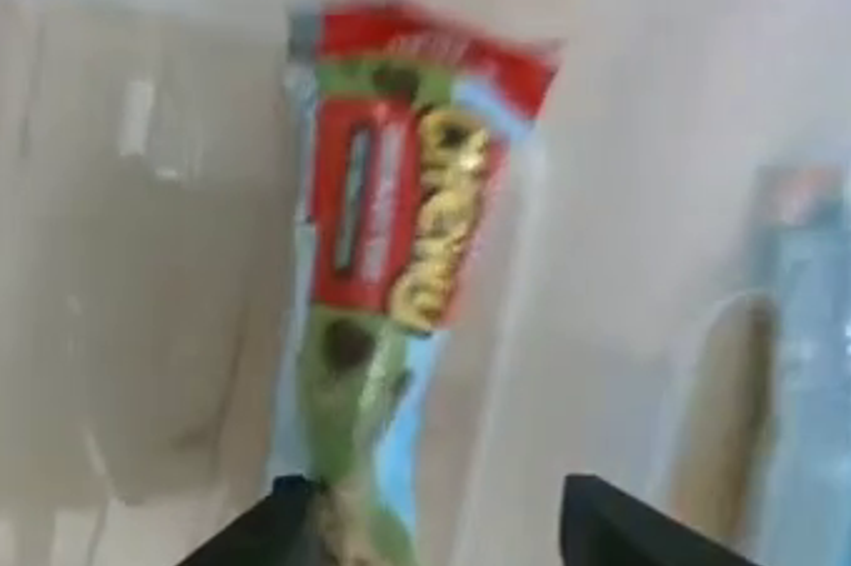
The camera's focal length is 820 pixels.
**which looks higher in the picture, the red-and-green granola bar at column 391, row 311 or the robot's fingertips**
The red-and-green granola bar at column 391, row 311

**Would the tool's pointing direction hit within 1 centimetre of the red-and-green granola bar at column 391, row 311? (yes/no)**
No

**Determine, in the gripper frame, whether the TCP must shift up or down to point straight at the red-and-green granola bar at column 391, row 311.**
Up

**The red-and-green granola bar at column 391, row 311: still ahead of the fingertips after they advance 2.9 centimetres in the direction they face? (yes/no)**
No

